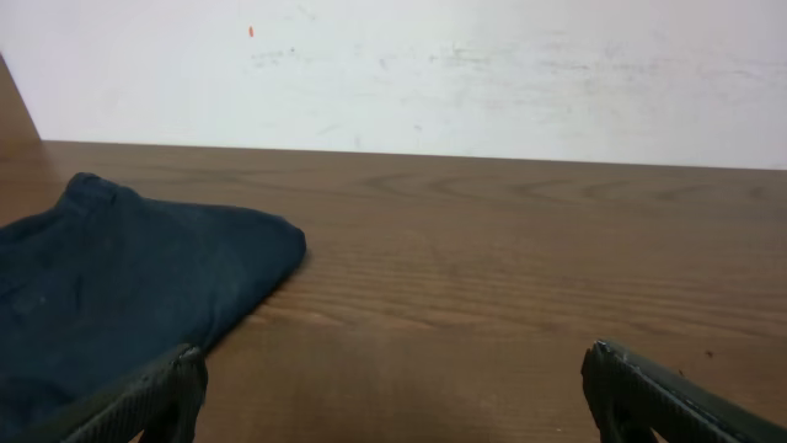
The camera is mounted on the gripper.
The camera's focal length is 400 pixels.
<question>Left or right: where is the black garment at <135, 272> relative to the jaws?</question>
<answer>left</answer>
<question>How far past the fingertips, in the pointing direction, is the black garment at <135, 272>?</question>
<answer>18 cm</answer>
